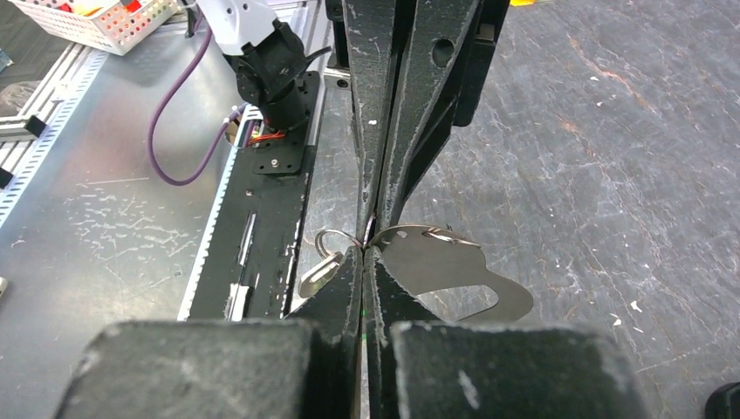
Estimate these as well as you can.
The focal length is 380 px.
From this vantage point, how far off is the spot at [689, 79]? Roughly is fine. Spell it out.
Nineteen inches
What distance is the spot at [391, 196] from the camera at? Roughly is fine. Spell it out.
Six inches
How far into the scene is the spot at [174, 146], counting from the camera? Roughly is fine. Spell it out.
Twenty-three inches
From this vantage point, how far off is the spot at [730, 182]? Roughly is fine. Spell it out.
Sixteen inches
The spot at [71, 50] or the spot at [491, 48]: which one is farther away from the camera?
The spot at [71, 50]
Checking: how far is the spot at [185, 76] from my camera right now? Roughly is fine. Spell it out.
Seventeen inches
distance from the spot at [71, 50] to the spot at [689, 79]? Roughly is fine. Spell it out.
Forty-three inches
